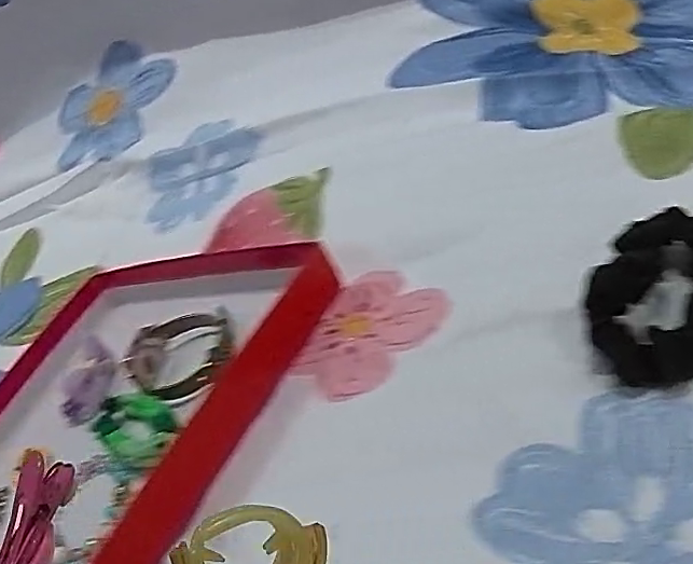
- distance from camera to point 598,168 (centimetres): 32
- distance from camera to point 399,248 (centimetres): 34
- distance from camera to point 290,47 (centimetres): 54
